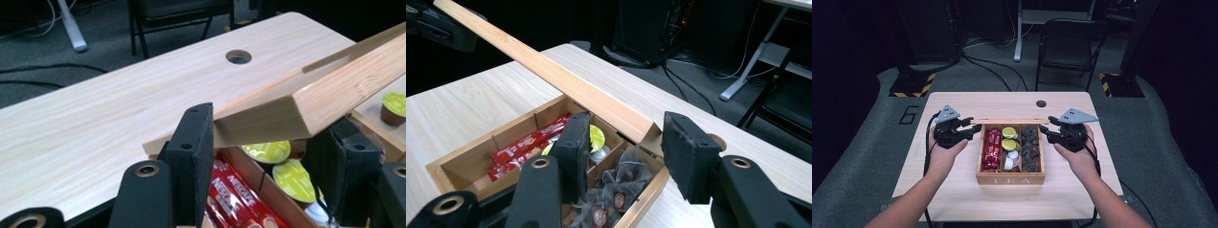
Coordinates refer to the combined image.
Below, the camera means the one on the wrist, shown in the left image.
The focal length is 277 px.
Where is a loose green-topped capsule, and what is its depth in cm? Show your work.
Pixel: (402, 106)
Edge pixels: (395, 126), (404, 93)
Size in the image = √((404 - 395)² + (126 - 93)²) = 34 px
Real size ≈ 5.2 cm
Depth = focal length · real size / size in the image = 277 · 5.2 / 34 = 42.4 cm
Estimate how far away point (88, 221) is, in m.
0.063
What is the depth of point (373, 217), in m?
0.071
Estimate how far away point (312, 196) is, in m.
0.244
